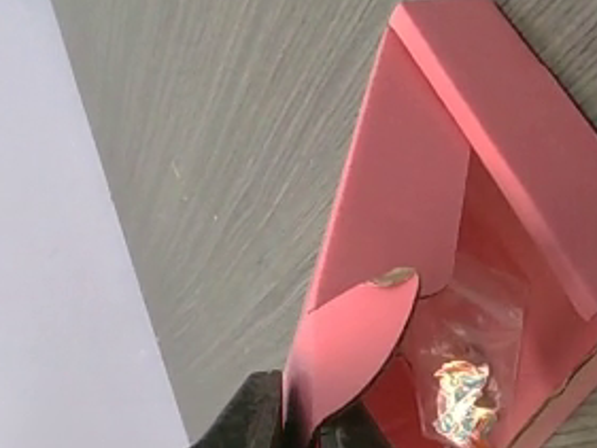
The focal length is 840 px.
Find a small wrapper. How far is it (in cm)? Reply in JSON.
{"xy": [468, 415], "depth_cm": 21.6}
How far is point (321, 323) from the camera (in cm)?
14.4
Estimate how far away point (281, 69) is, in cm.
30.6
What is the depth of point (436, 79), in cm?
16.5
